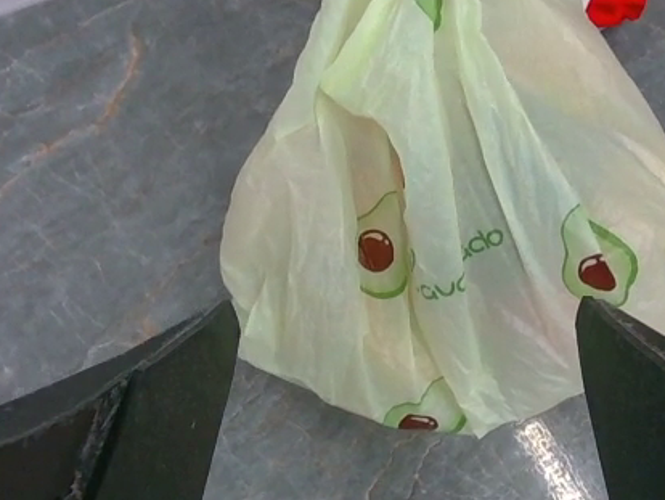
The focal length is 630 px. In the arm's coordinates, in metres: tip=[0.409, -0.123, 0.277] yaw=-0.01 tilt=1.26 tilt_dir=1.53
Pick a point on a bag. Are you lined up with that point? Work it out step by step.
Bag: pixel (461, 172)
Where the gripper would land if lowered straight down: (379, 410)
Offset right in the image ≈ 0.034 m
Offset up in the image ≈ 0.099 m
Image right, in the arm's axes = (cos(yaw), sin(yaw)) = (cos(-0.01), sin(-0.01)) = (1.000, -0.010)
Image up, in the arm's axes = (-sin(yaw), cos(yaw)) = (0.010, 1.000)
Move = offset right · image right + offset up · image up = 0.034 · (1.000, -0.010) + 0.099 · (0.010, 1.000) = (0.035, 0.099) m
Goal = tip + move = (0.409, -0.123) + (0.035, 0.099) = (0.444, -0.024) m
Distance to move = √(0.035² + 0.099²) = 0.105 m
Lined up (within 0.02 m)? 0.105 ≥ 0.02, so no
